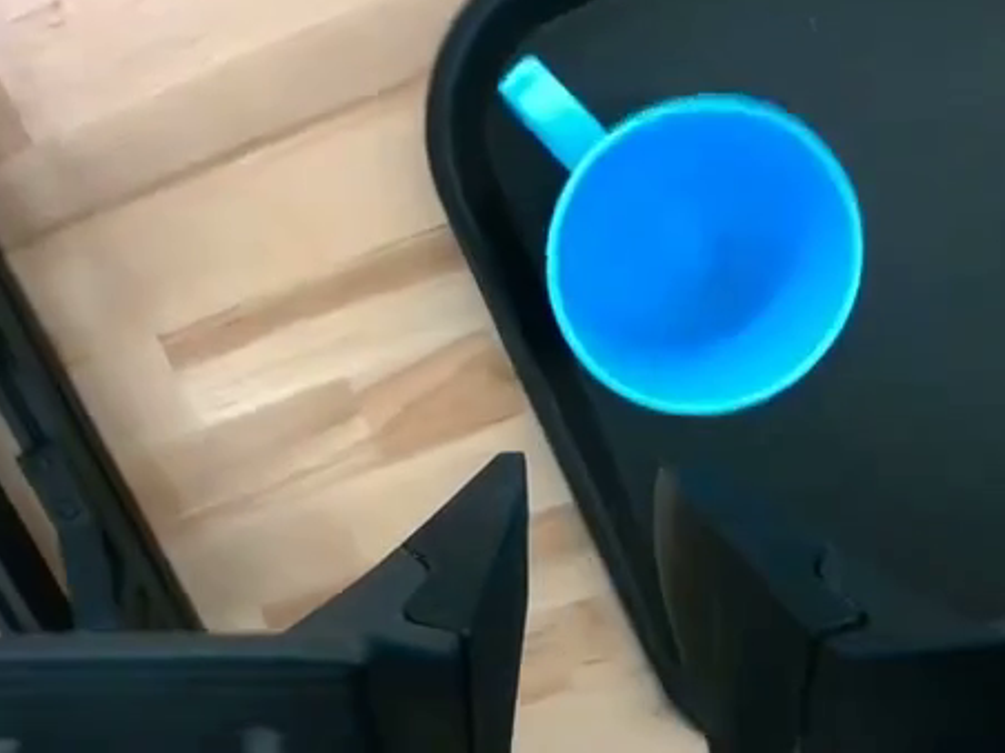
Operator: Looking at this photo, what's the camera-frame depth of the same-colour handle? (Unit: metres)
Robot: 0.20
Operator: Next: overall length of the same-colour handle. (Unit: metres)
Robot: 0.03
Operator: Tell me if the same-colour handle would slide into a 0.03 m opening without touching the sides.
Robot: yep
